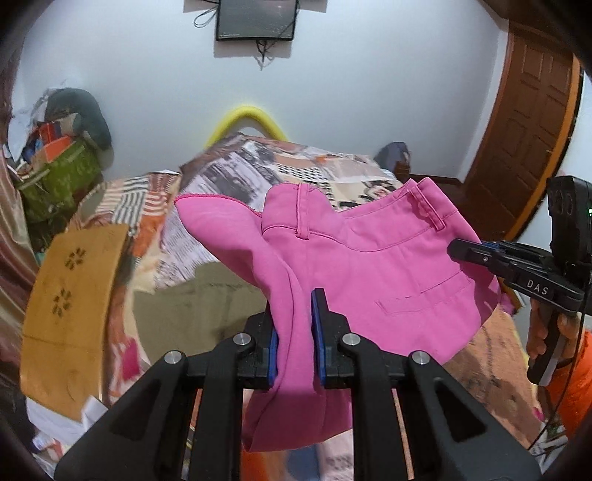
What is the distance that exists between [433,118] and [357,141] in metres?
0.73

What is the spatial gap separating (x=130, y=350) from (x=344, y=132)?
1553 mm

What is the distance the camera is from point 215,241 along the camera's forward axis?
122 mm

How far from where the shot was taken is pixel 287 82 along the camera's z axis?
3.519ft

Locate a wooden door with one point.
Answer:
(528,133)

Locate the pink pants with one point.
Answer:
(370, 266)

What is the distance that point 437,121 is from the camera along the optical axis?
56.24 inches

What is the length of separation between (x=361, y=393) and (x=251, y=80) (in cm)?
135.7

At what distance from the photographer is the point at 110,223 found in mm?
520

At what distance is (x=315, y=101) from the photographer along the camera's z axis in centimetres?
119.1

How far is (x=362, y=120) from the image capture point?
52.91 inches

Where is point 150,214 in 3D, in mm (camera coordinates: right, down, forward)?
(-474, -77, 621)

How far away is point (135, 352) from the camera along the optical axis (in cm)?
24.8

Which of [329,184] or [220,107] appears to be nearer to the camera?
[329,184]

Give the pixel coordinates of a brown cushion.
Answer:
(74, 281)

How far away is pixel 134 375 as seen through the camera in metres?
0.21

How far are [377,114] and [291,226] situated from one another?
5.113 ft

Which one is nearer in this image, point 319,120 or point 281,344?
point 281,344

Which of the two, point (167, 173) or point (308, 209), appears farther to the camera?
point (167, 173)

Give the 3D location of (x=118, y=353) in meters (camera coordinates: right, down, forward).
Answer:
(-0.308, 0.198, 0.263)
